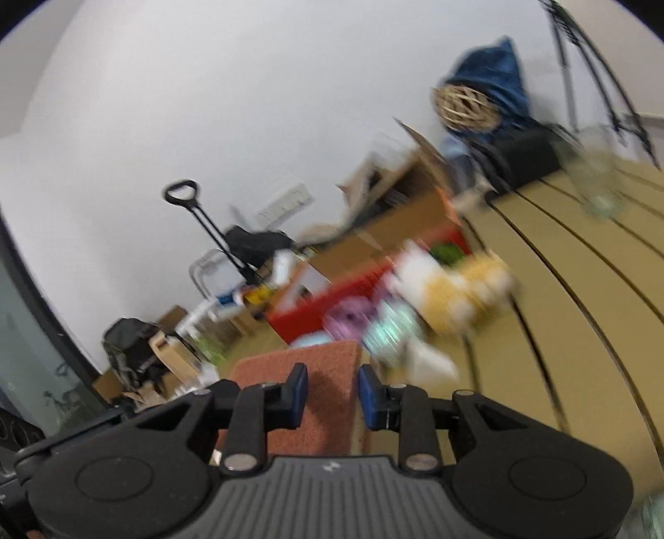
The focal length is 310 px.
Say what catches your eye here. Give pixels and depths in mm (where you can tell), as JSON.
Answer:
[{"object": "drinking glass", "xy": [594, 178]}, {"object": "slatted wooden table", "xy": [581, 315], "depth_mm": 202}]

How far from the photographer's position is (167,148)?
113.3 centimetres

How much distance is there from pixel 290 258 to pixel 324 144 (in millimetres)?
610

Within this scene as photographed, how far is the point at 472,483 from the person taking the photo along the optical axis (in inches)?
1.84

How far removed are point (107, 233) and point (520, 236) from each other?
1927 millimetres

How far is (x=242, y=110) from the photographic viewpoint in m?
1.008

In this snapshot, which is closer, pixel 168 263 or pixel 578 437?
pixel 578 437

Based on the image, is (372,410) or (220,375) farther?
(220,375)

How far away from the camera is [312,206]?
116.8cm

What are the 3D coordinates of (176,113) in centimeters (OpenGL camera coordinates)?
(-68.5, 81.2, -104.3)

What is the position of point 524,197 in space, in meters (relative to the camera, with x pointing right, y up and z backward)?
(0.335, 0.179, -0.443)

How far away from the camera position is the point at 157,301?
159.2 centimetres

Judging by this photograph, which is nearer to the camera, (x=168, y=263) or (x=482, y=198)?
(x=482, y=198)

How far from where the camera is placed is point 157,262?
145.0 cm

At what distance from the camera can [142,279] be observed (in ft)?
5.025

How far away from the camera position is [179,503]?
0.040 meters

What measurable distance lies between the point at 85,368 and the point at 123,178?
3.836 feet

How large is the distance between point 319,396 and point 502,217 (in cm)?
45.0
